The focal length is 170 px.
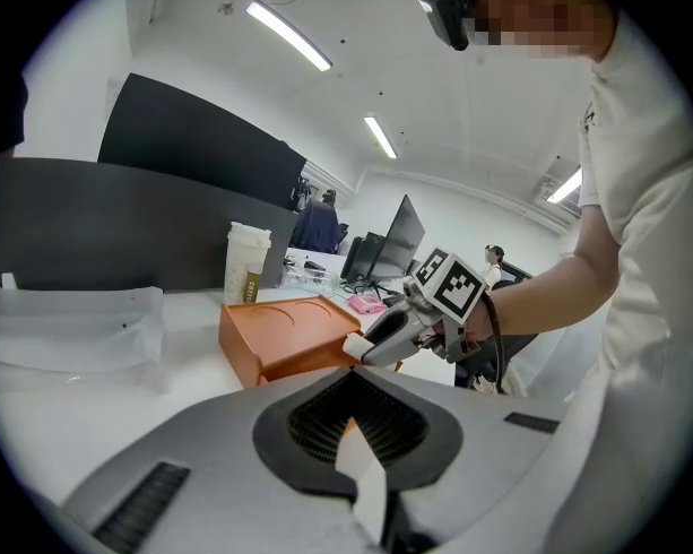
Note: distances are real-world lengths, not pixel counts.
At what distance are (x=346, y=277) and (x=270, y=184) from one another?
0.55 meters

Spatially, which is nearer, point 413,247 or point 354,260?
point 354,260

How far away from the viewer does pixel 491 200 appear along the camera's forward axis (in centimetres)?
267.8

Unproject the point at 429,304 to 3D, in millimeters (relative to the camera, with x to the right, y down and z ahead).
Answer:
(107, 36, 206)

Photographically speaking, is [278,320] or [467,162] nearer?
[278,320]

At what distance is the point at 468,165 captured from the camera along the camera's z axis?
2.93 m

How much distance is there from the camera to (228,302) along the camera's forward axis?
1.126ft

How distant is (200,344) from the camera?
0.798ft

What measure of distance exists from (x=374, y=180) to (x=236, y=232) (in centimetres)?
473.9

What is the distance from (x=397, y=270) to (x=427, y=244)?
121.23 inches

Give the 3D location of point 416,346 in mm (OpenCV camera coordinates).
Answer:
(92, 92, 205)

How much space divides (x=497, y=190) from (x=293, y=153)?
14.019ft

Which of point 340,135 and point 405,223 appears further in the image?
point 340,135

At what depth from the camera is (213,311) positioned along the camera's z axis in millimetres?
333

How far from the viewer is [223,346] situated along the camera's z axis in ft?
0.84

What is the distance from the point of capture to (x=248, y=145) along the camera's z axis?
40.4cm

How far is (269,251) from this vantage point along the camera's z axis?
1.556 ft

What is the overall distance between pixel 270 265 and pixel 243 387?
0.36 meters

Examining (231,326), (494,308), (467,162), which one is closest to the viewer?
(494,308)

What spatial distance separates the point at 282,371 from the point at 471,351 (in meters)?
0.28

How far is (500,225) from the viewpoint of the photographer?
2.80m

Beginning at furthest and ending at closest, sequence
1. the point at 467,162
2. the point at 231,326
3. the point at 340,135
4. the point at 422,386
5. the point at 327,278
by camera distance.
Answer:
the point at 340,135 > the point at 467,162 > the point at 327,278 > the point at 231,326 > the point at 422,386

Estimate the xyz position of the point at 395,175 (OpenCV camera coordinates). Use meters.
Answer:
(1.238, -2.608, 3.919)
